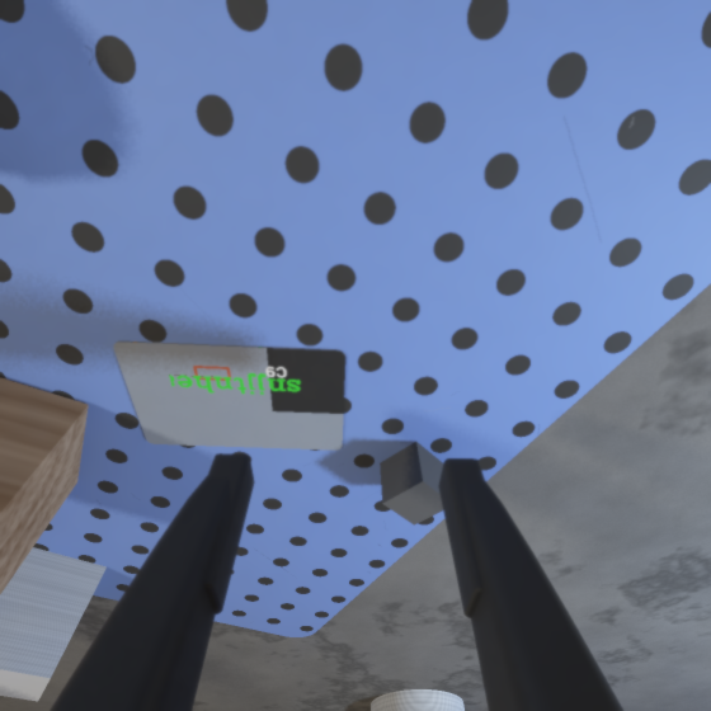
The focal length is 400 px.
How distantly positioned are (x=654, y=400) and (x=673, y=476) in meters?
0.057

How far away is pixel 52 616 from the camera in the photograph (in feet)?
0.692

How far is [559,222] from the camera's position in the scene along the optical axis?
0.122 metres

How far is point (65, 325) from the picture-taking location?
14.3 centimetres

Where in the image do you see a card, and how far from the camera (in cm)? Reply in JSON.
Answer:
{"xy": [236, 394], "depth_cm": 16.1}

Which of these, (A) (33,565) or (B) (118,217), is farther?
(A) (33,565)

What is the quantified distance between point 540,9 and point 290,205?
0.077 metres

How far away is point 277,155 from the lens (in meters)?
0.112

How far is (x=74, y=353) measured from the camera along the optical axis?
150 millimetres

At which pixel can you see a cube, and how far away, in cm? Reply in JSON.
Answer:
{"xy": [411, 484], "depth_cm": 16.3}

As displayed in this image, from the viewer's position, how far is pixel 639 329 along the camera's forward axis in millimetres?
144

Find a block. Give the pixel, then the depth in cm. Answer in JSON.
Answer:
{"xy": [41, 618], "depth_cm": 20.8}

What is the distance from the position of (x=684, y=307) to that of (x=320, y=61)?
0.142m

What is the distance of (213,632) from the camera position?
29.4 cm

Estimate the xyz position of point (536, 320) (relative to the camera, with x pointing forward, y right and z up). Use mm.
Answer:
(142, 64, 12)

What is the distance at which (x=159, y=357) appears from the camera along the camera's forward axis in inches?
5.92

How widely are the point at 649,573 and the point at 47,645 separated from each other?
338 mm

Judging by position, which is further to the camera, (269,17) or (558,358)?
(558,358)

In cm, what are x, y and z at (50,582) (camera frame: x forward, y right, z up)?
(22.0, -16.8, -12.5)

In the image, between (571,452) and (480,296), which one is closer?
(480,296)
